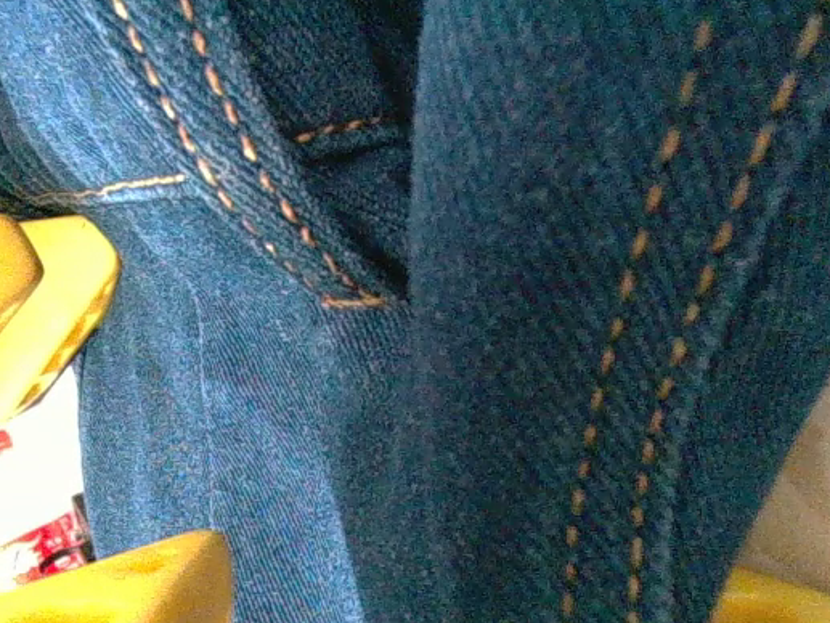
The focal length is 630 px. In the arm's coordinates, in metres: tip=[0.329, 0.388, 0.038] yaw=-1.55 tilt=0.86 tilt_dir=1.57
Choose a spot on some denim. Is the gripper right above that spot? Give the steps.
Denim: at (506, 232)
Where the gripper would land: (402, 561)
Error right in the image ≈ 0.022 m
Error up in the image ≈ 0.058 m
Image right, in the arm's axes = (cos(yaw), sin(yaw)) = (cos(-1.55), sin(-1.55)) = (0.021, -1.000)
Image up, in the arm's axes = (-sin(yaw), cos(yaw)) = (1.000, 0.021)
Move = error right × image right + error up × image up = 0.022 × (0.021, -1.000) + 0.058 × (1.000, 0.021) = (0.058, -0.021) m
Goal = tip + move = (0.329, 0.388) + (0.058, -0.021) = (0.387, 0.367) m
Length of the move = √(0.058² + (-0.021)²) = 0.062 m
Lined up (within 0.02 m)? 0.062 ≥ 0.02, so no
